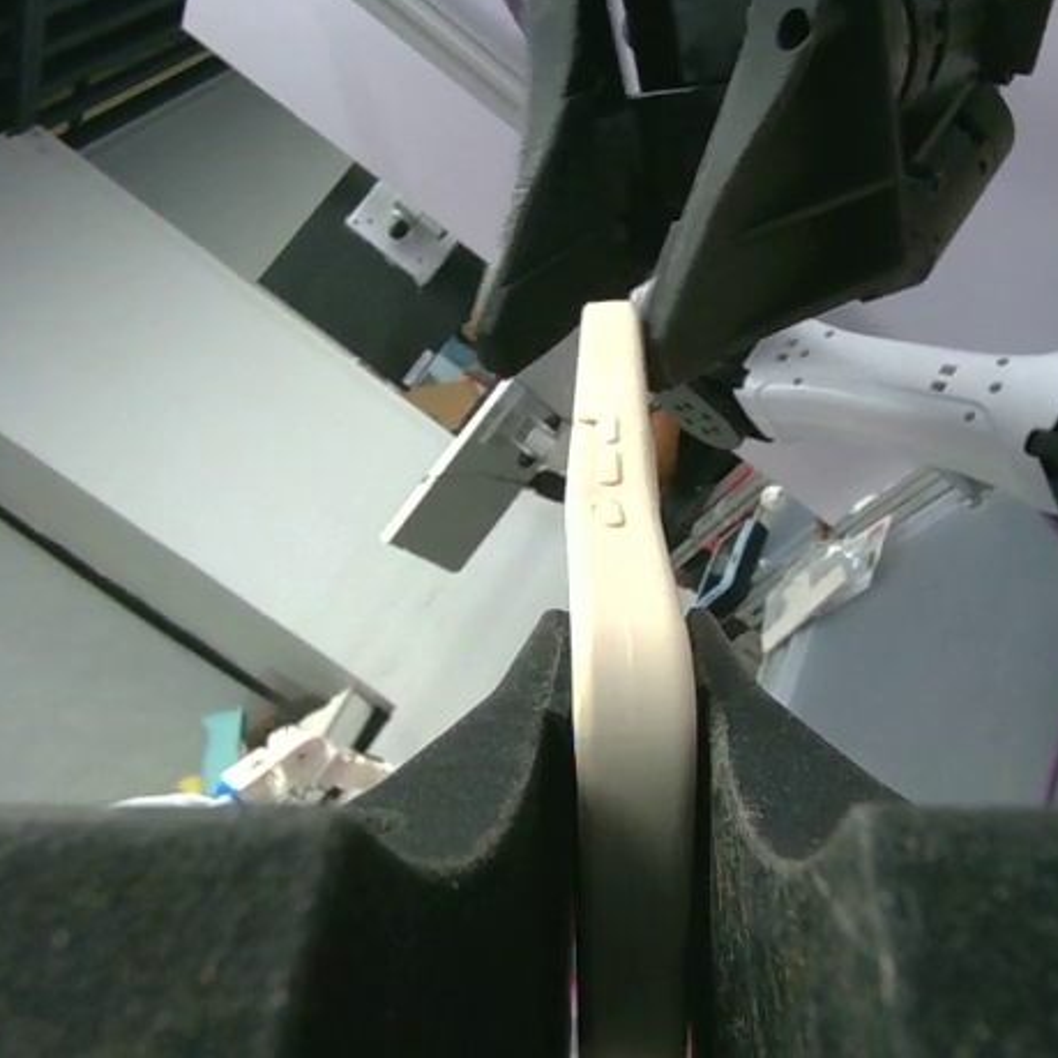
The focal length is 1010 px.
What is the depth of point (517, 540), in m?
2.96
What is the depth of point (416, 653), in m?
2.70
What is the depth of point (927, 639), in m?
0.75
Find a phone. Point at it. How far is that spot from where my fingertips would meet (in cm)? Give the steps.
Where the fingertips would meet: at (632, 623), depth ≈ 15.0 cm
Phone: at (607, 413), depth ≈ 14.5 cm
Ahead = object depth - fingertip depth = 14.5 - 15.0 = -0.5 cm
Right of the fingertips ≈ -0.4 cm
Down from the fingertips ≈ -3.1 cm
Distance = √(ahead² + right² + down²) = √((-0.5)² + (-0.4)² + (-3.1)²) = 3.2 cm
